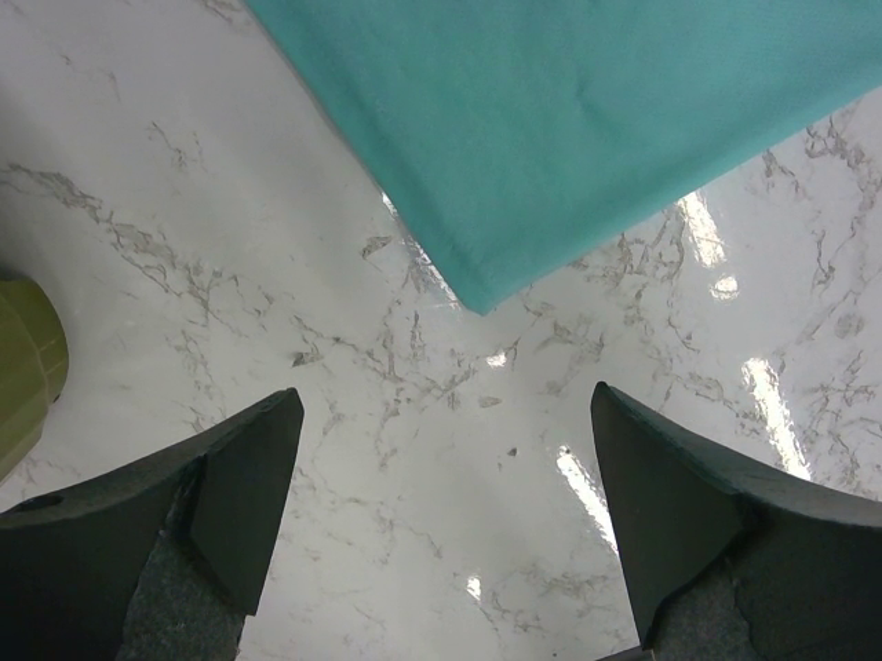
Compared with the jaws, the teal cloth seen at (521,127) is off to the right.
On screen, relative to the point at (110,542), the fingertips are higher.
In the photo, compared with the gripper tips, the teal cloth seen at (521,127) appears higher.
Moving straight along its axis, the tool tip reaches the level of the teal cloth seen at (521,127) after 0.11 m.
